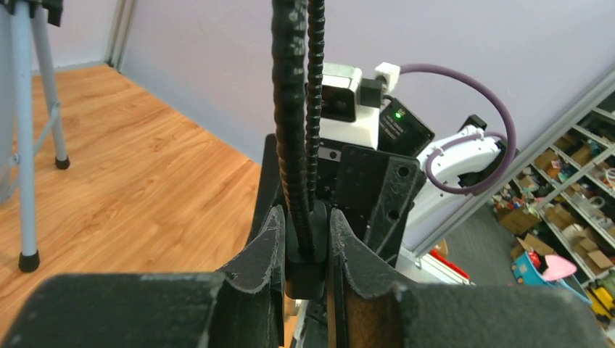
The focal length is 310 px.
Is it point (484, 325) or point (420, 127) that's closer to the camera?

Point (484, 325)

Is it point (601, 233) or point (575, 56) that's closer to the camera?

Point (575, 56)

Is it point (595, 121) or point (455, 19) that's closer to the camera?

Point (455, 19)

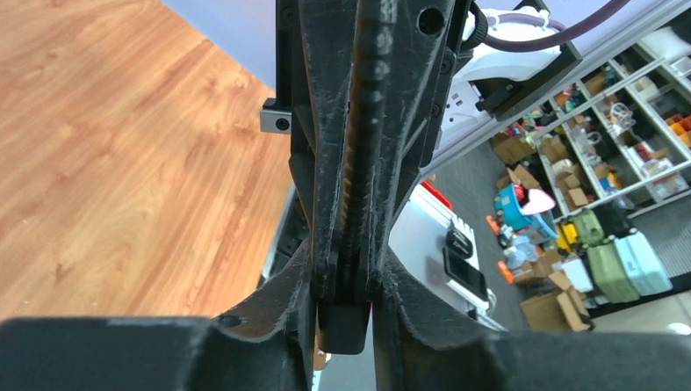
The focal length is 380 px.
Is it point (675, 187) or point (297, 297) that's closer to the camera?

Point (297, 297)

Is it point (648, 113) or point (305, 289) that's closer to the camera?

Point (305, 289)

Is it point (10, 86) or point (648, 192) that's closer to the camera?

Point (10, 86)

